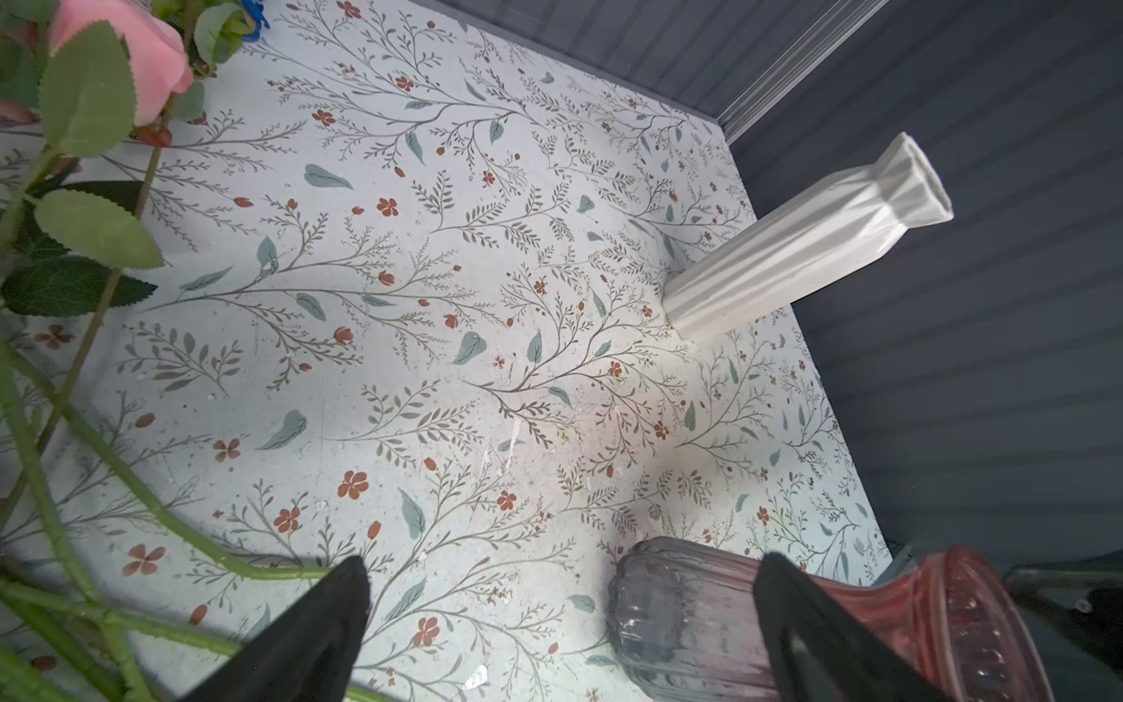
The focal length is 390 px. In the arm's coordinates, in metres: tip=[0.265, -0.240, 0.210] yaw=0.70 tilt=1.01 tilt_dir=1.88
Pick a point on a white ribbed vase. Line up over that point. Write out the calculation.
White ribbed vase: pixel (836, 227)
Where the gripper would land: (396, 561)
Gap right in the picture ≈ 0.267 m
Gap up in the picture ≈ 0.224 m
Picture right, in the arm's axes = (cos(yaw), sin(yaw)) = (cos(0.70), sin(0.70)) = (0.765, 0.644)
Picture up, in the arm's axes = (-sin(yaw), cos(yaw)) = (-0.644, 0.765)
Move = gap right · picture right + gap up · picture up = 0.267 · (0.765, 0.644) + 0.224 · (-0.644, 0.765) = (0.060, 0.343) m
New position = tip + move = (0.265, -0.240) + (0.060, 0.343) = (0.325, 0.103) m
Distance to move = √(0.060² + 0.343²) = 0.348 m
Already lined up (within 0.02 m)? 0.348 ≥ 0.02, so no
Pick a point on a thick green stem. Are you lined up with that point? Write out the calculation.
Thick green stem: pixel (196, 642)
Where the gripper would land: (396, 561)
Gap right in the picture ≈ -0.087 m
Gap up in the picture ≈ -0.031 m
Picture right, in the arm's axes = (cos(yaw), sin(yaw)) = (cos(0.70), sin(0.70)) = (0.765, 0.644)
Picture up, in the arm's axes = (-sin(yaw), cos(yaw)) = (-0.644, 0.765)
Move = gap right · picture right + gap up · picture up = -0.087 · (0.765, 0.644) + (-0.031) · (-0.644, 0.765) = (-0.047, -0.080) m
New position = tip + move = (0.265, -0.240) + (-0.047, -0.080) = (0.218, -0.320) m
Distance to move = √((-0.047)² + (-0.080)²) = 0.093 m
Lined up (within 0.02 m)? 0.093 ≥ 0.02, so no
